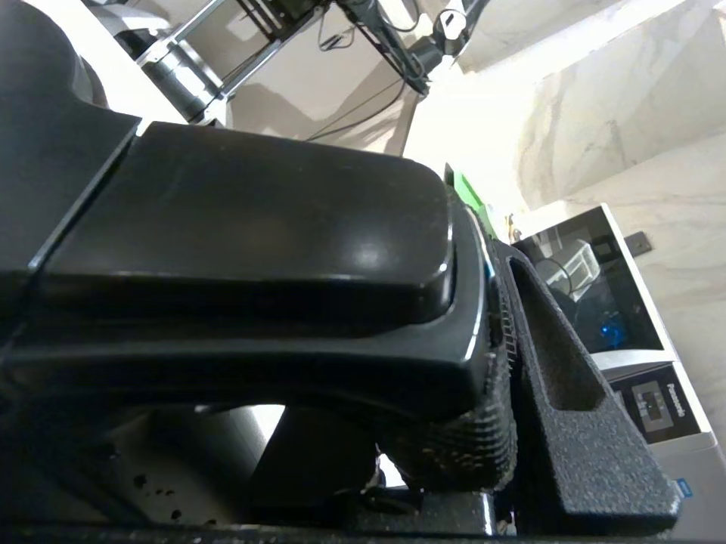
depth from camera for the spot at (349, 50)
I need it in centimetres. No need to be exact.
145

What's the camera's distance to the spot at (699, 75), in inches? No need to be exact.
52

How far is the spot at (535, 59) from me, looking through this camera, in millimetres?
1585

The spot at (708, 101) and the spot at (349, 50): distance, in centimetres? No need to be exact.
107

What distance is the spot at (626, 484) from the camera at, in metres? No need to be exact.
0.06

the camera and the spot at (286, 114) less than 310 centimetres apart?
Yes.

